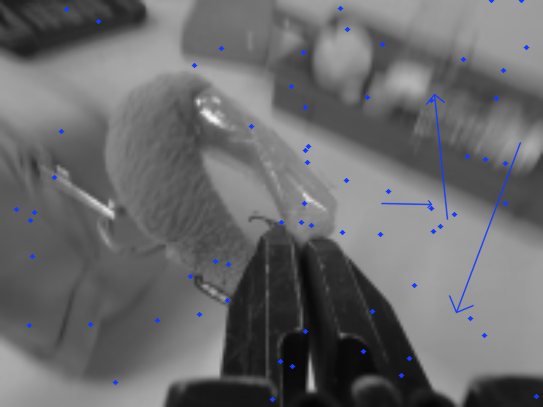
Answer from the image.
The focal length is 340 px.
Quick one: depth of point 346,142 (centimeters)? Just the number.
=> 38.6
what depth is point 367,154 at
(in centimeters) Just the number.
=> 38.4
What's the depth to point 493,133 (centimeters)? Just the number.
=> 37.5
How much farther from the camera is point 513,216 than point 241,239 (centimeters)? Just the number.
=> 24.6
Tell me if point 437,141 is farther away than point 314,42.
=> no
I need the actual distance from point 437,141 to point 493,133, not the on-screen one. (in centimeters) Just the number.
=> 8.2
